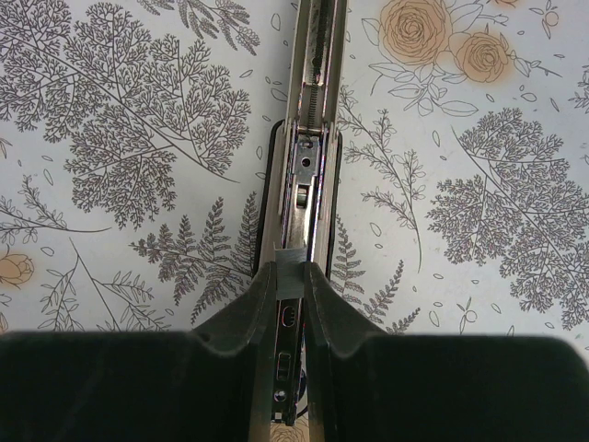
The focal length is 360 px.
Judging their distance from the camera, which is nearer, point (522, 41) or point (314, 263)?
point (314, 263)

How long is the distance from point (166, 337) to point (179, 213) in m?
0.166

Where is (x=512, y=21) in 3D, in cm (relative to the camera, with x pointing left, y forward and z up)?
(-11.8, 19.5, 11.1)

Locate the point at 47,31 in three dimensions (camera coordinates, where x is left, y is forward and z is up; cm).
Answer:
(12.8, 18.5, 10.0)

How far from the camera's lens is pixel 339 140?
190 millimetres

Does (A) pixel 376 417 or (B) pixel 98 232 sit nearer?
(A) pixel 376 417

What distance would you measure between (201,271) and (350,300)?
8.2 cm

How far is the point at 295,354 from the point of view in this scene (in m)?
0.156

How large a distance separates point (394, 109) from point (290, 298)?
11.6 cm

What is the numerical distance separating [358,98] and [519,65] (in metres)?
0.091

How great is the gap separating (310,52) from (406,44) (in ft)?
0.209

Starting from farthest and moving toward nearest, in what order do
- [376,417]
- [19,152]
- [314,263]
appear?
[19,152] > [314,263] > [376,417]

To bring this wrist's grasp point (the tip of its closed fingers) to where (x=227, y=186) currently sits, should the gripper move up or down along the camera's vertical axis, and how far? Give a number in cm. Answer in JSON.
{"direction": "up", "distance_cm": 4.0}

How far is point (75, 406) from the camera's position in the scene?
0.030 m

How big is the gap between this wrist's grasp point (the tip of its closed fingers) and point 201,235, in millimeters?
66

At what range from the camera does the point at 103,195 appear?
0.621 feet

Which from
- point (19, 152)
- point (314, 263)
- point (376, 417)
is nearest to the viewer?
point (376, 417)

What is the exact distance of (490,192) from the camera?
19.8 cm

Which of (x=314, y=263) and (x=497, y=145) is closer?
(x=314, y=263)

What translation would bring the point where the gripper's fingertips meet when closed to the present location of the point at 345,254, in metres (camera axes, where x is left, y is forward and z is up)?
(-0.029, 0.046, 0.003)

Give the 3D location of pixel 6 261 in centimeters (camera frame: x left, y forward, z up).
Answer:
(15.2, 18.9, -1.9)

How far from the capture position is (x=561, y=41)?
196 mm

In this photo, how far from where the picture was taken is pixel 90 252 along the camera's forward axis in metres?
0.190

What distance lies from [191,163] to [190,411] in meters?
0.167

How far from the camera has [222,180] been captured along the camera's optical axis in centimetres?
19.2

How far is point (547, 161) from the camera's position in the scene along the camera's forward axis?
0.650 ft

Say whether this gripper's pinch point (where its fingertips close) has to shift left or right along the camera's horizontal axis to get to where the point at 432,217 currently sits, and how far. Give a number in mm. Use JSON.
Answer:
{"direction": "right", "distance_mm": 76}
